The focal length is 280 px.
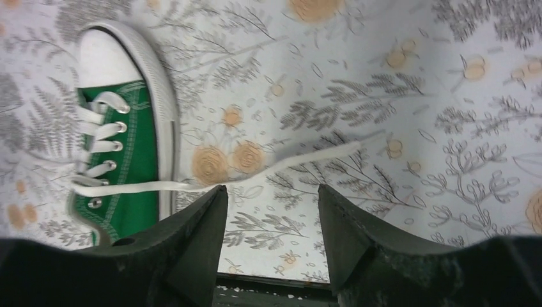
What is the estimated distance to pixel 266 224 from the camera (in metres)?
0.250

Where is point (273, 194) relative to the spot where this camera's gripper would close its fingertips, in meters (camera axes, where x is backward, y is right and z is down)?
(-0.093, 0.000, 0.015)

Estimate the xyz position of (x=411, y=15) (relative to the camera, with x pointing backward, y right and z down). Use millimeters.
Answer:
(-182, 91, -94)

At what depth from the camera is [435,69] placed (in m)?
0.182

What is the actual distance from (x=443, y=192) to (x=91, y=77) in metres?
0.297

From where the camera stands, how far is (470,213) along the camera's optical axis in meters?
0.190

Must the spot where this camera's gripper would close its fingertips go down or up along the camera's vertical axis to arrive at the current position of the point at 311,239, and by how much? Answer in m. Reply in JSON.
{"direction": "down", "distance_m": 0.053}

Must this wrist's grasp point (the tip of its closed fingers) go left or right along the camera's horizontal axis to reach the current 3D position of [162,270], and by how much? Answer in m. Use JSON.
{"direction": "left", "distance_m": 0.026}

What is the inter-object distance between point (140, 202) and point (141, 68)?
0.119m

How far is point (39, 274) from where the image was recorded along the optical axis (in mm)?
36

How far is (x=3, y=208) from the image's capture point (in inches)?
16.18

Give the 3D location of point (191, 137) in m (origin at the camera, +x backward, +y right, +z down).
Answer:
(-0.264, -0.078, -0.018)

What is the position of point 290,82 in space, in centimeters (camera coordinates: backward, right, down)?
(-21.9, 1.3, -5.8)

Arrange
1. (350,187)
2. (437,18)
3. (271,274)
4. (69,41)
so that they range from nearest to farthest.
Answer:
(437,18) → (350,187) → (271,274) → (69,41)

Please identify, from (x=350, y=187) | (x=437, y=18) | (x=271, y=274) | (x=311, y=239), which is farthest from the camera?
(x=271, y=274)

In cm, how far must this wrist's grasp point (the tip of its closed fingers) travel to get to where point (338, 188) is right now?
8.9

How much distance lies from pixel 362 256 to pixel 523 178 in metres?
0.168

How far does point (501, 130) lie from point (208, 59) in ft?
0.736

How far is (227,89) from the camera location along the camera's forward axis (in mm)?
241

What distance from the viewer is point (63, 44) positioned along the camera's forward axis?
11.97 inches

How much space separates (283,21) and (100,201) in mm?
216

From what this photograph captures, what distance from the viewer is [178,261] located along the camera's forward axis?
7.7 centimetres

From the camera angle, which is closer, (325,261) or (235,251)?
(325,261)

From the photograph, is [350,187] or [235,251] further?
[235,251]

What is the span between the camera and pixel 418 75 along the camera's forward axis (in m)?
0.186

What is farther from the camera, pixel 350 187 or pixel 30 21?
pixel 30 21

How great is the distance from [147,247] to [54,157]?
14.65 inches
